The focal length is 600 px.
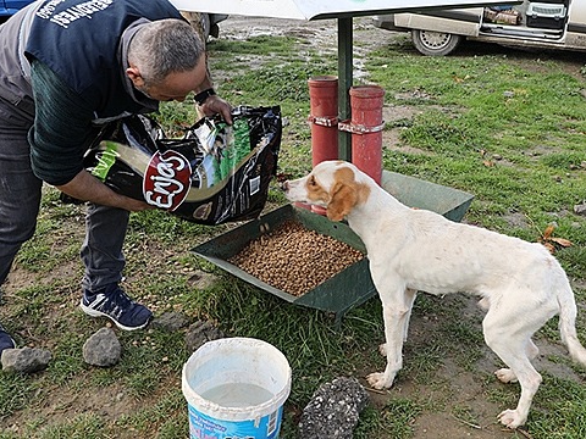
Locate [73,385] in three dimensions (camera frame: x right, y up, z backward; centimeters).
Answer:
(-110, -84, -311)

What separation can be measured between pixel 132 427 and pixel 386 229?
4.99ft

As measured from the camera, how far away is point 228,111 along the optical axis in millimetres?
3084

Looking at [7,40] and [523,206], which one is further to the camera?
[523,206]

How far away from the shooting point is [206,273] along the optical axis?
406 centimetres

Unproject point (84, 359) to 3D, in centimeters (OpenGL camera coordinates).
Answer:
(-109, -73, -323)

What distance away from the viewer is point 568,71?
9.47 meters

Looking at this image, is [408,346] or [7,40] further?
[408,346]

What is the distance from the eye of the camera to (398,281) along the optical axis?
9.63 ft

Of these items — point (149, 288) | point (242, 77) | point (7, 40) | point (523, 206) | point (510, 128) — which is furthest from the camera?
point (242, 77)

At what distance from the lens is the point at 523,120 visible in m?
7.05

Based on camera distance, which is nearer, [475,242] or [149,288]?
[475,242]

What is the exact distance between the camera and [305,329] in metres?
3.30

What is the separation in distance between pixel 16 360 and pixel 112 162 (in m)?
1.22

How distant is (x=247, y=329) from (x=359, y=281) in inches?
27.1

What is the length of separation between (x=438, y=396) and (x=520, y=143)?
410 cm

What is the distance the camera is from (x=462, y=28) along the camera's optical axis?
33.8 feet

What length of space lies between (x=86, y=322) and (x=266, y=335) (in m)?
1.09

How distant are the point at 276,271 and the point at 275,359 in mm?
1015

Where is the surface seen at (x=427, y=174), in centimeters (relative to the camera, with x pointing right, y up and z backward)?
(124, 41, -545)

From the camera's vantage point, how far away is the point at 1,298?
3.76 m

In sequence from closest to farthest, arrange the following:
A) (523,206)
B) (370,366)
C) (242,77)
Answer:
(370,366) < (523,206) < (242,77)

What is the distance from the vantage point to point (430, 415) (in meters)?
2.87
